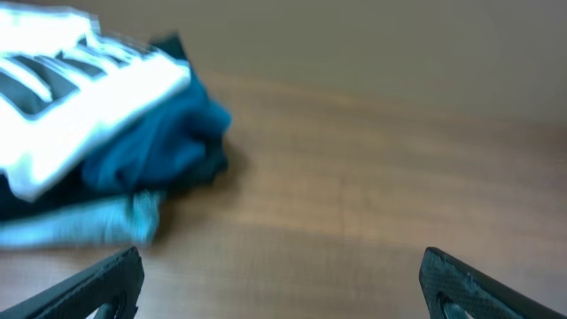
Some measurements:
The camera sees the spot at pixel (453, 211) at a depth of 0.379m.
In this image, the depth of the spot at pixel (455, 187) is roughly 0.420m.
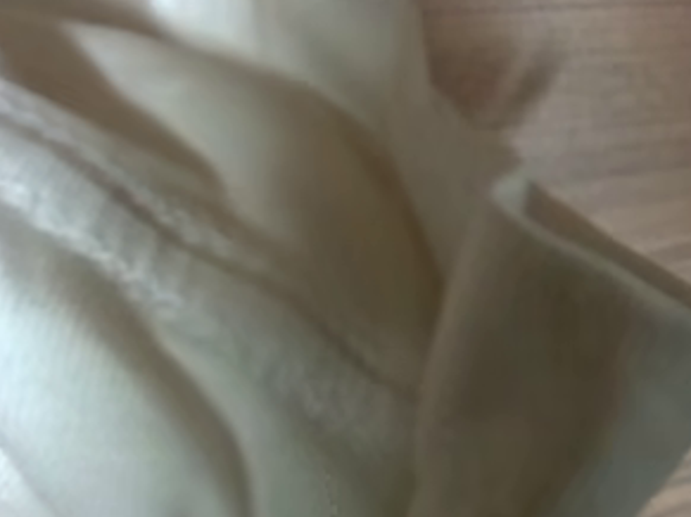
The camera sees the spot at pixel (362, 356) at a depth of 0.187m.
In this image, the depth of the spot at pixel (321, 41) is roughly 0.209m.
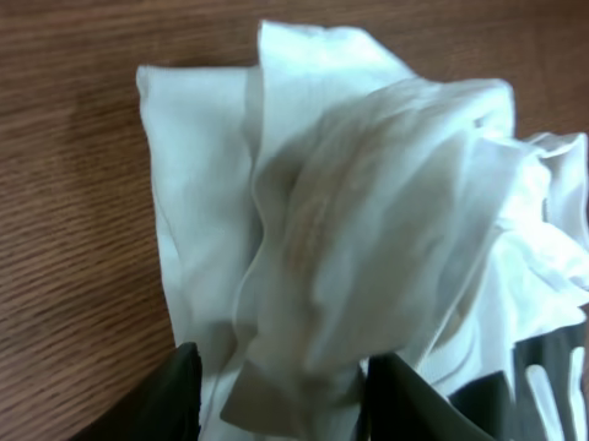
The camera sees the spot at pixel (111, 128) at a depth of 0.127m.
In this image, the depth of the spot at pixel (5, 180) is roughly 0.112m.
